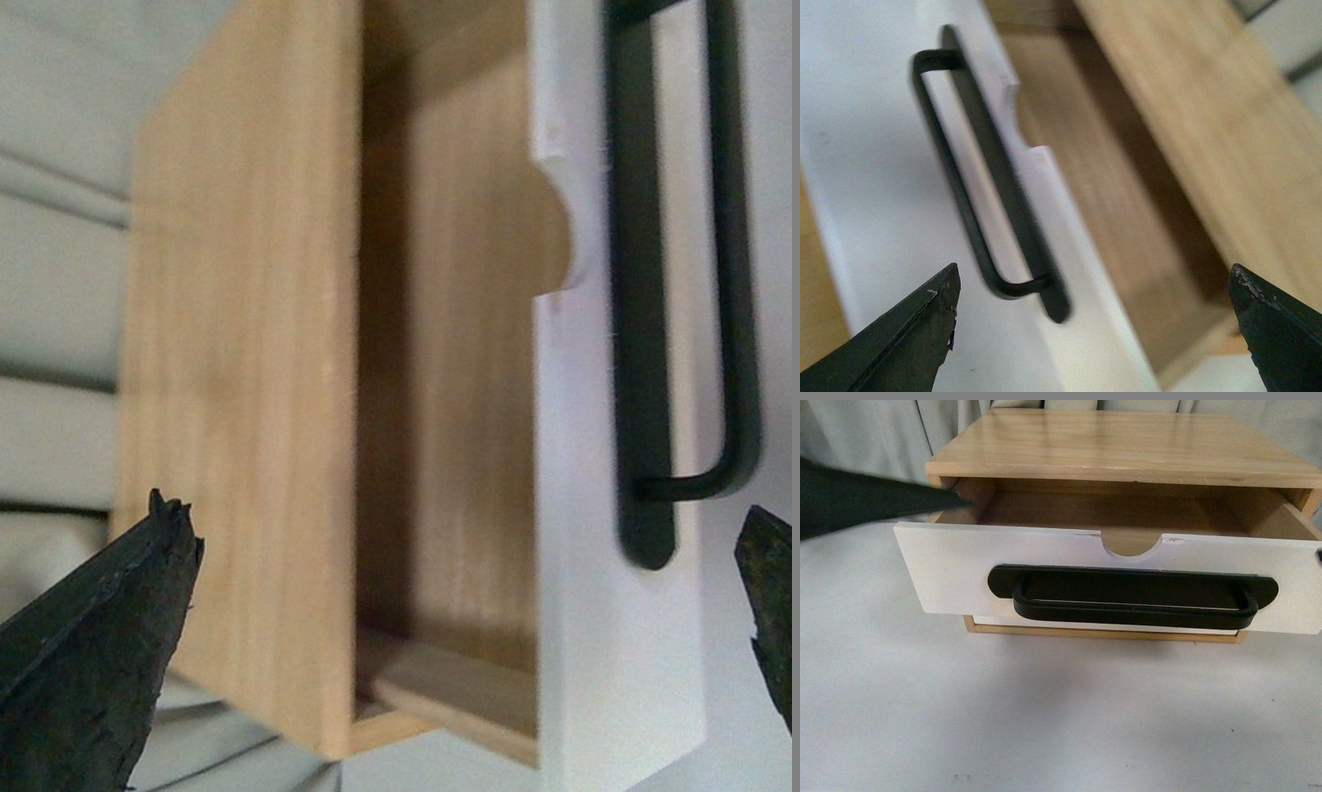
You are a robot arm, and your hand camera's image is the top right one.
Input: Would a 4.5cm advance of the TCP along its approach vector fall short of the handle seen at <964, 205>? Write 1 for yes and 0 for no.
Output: 1
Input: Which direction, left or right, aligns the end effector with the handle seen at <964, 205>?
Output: left
